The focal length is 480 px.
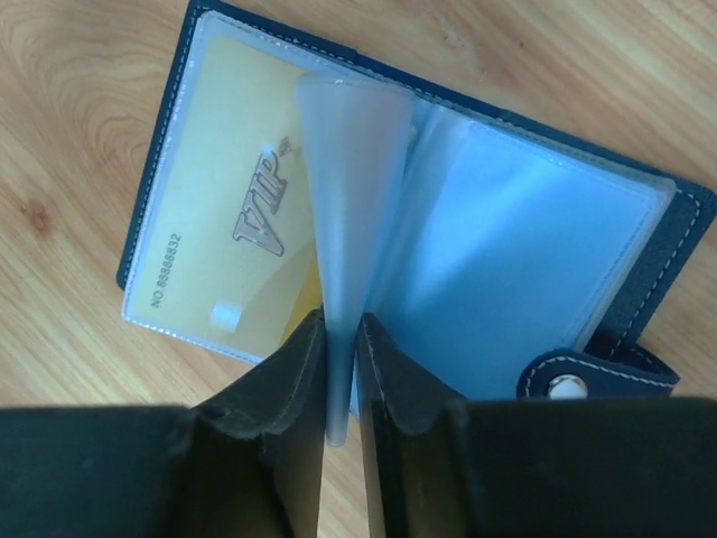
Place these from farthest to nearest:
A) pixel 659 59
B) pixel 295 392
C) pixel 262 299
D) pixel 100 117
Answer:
pixel 100 117 → pixel 262 299 → pixel 659 59 → pixel 295 392

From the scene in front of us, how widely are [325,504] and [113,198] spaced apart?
0.135m

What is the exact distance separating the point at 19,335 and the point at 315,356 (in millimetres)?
165

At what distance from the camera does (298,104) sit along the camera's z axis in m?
0.123

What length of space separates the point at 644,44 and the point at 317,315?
0.109m

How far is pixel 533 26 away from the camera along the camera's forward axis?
127 millimetres

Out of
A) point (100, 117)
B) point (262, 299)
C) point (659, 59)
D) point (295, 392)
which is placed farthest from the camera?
point (100, 117)

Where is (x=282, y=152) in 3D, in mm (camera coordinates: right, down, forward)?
(-22, -33, 137)

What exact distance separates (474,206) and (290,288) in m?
0.060

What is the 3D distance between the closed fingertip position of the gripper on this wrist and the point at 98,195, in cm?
10.2

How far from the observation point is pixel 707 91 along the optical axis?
0.390ft

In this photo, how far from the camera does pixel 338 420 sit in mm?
130

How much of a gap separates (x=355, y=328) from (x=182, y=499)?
9.5 centimetres

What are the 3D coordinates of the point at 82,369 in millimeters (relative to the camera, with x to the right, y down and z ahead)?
(-113, 41, 192)

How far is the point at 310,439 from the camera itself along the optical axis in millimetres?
92

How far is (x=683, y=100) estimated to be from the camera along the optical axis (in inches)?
4.74

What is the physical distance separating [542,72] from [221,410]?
0.380ft

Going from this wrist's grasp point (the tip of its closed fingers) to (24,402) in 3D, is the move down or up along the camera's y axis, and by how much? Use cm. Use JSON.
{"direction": "down", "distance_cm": 4.1}

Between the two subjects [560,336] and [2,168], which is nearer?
[560,336]

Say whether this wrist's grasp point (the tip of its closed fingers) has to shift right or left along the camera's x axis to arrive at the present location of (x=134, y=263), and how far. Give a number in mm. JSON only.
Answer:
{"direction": "left", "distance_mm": 61}

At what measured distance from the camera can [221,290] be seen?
0.150 metres

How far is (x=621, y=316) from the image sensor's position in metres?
0.126

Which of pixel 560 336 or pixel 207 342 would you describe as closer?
pixel 560 336

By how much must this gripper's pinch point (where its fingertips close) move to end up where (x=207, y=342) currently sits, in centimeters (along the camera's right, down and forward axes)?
(-3.9, 0.7, 0.5)

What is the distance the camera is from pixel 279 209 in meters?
0.141

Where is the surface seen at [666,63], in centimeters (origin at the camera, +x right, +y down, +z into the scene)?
(7.7, -5.1, 12.0)
